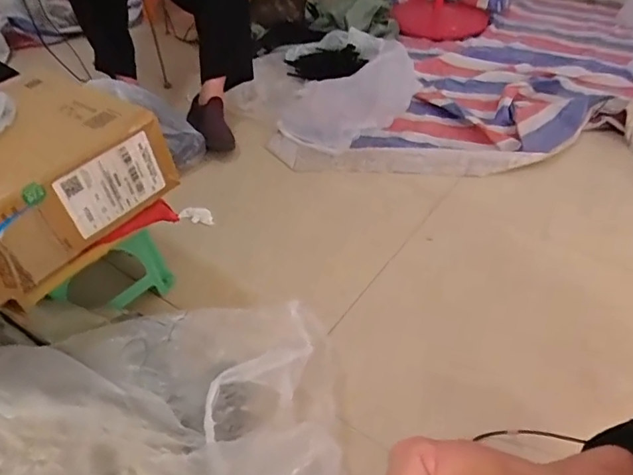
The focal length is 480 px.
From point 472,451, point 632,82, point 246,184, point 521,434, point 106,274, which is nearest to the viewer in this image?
point 472,451

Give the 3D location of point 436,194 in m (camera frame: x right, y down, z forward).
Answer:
(0.290, -0.105, 1.162)

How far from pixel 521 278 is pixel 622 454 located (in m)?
0.838

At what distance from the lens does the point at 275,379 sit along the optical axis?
0.753 m

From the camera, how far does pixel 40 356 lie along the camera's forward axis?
2.253ft

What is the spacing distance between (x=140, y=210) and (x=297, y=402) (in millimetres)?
407

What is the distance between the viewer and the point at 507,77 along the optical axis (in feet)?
5.198

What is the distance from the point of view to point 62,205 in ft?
2.209

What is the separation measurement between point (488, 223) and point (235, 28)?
3.284 ft

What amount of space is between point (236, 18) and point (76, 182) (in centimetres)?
104.2

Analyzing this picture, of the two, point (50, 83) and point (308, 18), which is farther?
point (308, 18)

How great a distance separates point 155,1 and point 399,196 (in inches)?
52.42

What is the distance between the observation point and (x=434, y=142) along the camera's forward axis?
1.353 meters

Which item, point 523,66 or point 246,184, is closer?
point 246,184

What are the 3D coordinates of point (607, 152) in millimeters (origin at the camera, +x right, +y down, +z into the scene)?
(753, -219, 1248)

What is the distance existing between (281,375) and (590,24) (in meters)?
1.883

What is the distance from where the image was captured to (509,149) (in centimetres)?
126.5

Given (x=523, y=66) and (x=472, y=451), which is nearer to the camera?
(x=472, y=451)

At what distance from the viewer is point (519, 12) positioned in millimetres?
1987

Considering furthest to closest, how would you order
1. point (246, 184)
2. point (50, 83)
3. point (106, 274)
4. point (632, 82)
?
point (632, 82), point (246, 184), point (106, 274), point (50, 83)

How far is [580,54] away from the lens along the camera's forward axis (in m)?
1.695

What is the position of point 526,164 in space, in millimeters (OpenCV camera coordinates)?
(534, -186, 1227)

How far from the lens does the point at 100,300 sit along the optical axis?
0.993m
